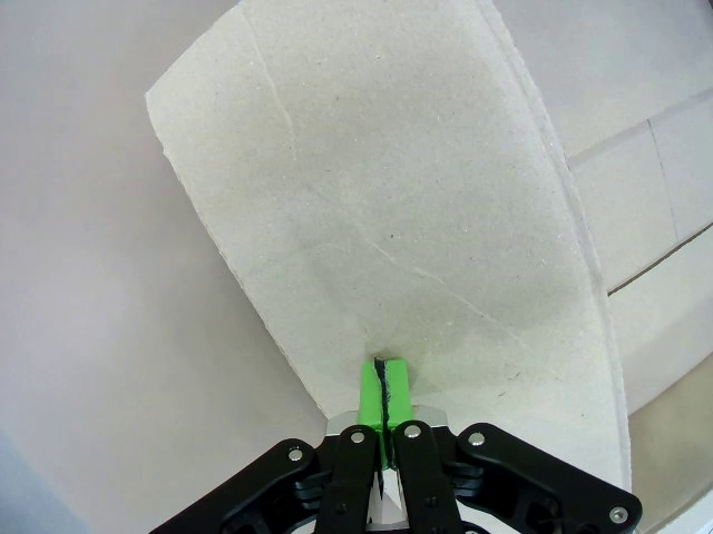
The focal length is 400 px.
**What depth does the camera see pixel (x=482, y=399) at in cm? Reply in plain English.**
Roughly 14.1 cm.

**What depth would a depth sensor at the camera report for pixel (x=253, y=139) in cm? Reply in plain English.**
12.8 cm.

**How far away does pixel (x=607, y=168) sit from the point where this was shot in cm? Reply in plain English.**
Around 20.3 cm.

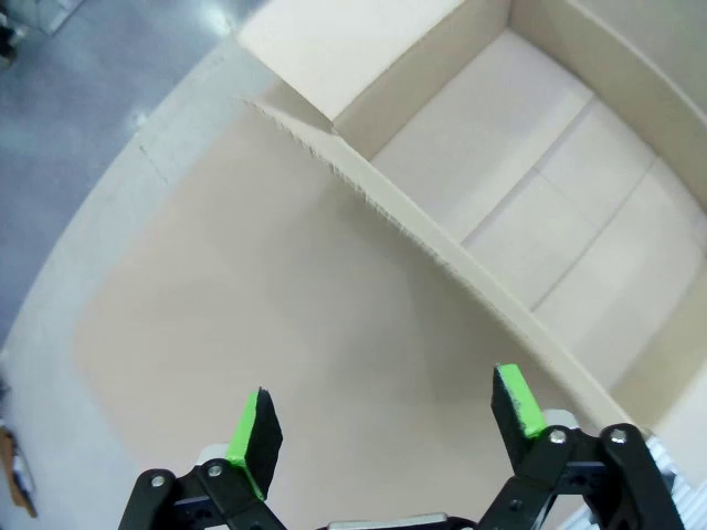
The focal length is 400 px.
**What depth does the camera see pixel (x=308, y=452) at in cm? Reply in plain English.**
Roughly 39.2 cm.

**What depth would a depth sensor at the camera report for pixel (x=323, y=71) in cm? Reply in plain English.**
28.6 cm.

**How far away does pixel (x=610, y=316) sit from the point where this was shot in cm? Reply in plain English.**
Around 33.9 cm.

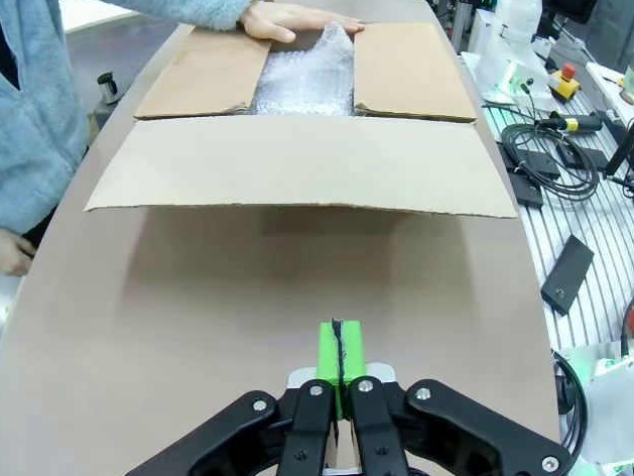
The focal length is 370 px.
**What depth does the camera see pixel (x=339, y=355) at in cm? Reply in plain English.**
Roughly 12.7 cm.

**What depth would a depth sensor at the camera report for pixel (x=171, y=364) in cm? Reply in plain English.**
30.1 cm.

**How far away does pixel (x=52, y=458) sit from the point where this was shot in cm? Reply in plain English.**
Around 23.8 cm.

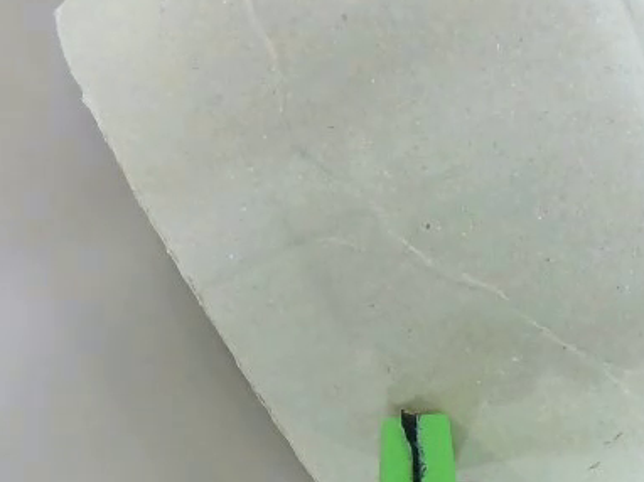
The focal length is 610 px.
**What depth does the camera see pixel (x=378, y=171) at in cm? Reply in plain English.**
Roughly 13.1 cm.

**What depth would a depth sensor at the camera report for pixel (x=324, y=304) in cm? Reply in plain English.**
15.0 cm.

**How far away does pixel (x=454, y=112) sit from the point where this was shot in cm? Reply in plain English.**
Around 11.9 cm.

